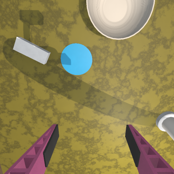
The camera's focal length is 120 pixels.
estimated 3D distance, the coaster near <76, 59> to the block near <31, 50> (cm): 13.1
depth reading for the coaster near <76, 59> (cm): 37.4
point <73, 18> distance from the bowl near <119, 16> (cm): 13.2
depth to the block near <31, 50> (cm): 34.7
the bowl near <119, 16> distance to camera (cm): 32.9
